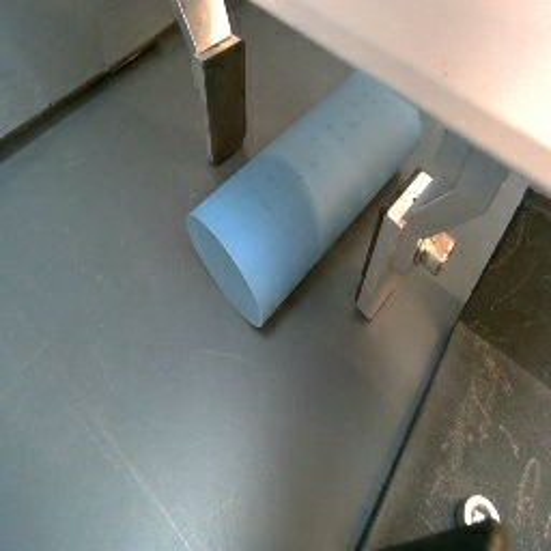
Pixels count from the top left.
Looking from the camera, how much further away is the surface at column 145, row 276 than the surface at column 313, row 487? -> Around 3.5 cm.
Find the distance between the surface at column 214, row 317 and the camera. -> Around 13.2 cm.
Based on this photo, what's the distance between the surface at column 489, row 371 and the surface at column 313, row 487? -> Around 6.7 cm.
In this picture, how far from the camera is the surface at column 489, row 371? -> Around 11.4 cm.
Could you estimate how far the surface at column 313, row 504 is from the camera? -> Around 10.3 cm.
Can you tell how far the surface at column 259, row 199 is from the camera? -> Around 11.9 cm.
From this vantage point, how far off is the surface at column 26, row 489? -> Around 10.6 cm.
how far apart the surface at column 26, row 489 and the surface at column 259, row 199 -> Around 10.3 cm.
